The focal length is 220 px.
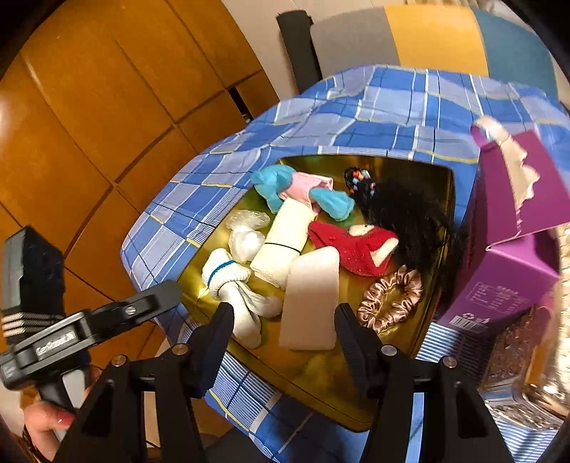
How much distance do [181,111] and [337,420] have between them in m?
1.133

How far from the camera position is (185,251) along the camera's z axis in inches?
15.41

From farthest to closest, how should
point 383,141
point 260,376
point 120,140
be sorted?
point 120,140, point 383,141, point 260,376

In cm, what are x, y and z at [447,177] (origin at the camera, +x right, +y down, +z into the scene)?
(19.1, -8.3, 19.1)

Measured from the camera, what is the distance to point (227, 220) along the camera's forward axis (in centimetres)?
30.0

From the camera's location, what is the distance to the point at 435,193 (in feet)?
0.719

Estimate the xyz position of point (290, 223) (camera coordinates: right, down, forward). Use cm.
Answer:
(0.8, -3.0, 25.8)

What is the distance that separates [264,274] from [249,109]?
1.187 meters

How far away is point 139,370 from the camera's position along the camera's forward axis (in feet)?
0.205

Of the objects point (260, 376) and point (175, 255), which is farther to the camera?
point (175, 255)

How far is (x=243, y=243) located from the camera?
0.863ft

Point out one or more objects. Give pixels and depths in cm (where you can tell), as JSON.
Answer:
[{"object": "gold tray", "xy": [321, 374], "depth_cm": 17.5}, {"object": "satin scrunchie", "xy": [392, 299], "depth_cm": 18.2}, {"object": "foil container", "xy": [527, 374]}, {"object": "black wig", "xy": [403, 210], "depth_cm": 18.1}, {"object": "white socks", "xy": [232, 285], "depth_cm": 23.8}, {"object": "red sock", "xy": [356, 246], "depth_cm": 19.4}]

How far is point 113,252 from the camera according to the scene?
693 millimetres

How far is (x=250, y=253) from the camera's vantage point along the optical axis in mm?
264

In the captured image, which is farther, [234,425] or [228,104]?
[228,104]

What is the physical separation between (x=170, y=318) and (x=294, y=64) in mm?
1217

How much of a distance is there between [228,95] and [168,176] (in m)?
0.569

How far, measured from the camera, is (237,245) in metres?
0.267
